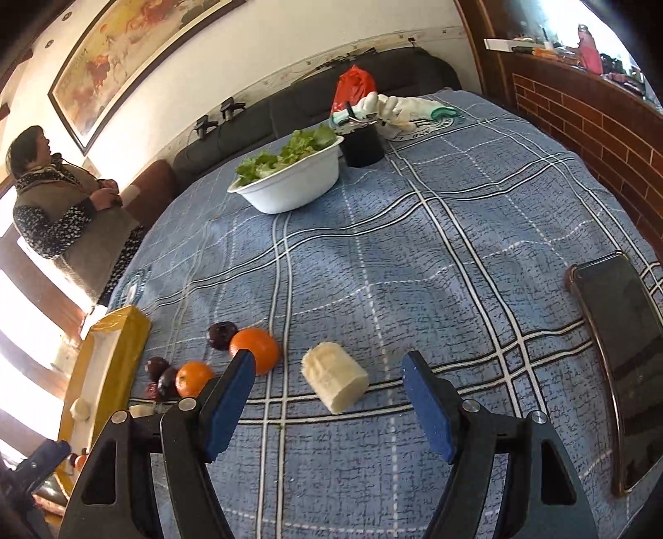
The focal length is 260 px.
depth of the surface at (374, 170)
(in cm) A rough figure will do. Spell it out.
twenty-six centimetres
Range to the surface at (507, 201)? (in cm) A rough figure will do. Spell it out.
seventeen centimetres
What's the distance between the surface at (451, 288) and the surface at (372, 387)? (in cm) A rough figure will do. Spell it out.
eight centimetres
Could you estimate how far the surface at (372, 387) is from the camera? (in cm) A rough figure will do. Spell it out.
fourteen centimetres
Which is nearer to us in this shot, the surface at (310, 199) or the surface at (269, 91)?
the surface at (310, 199)
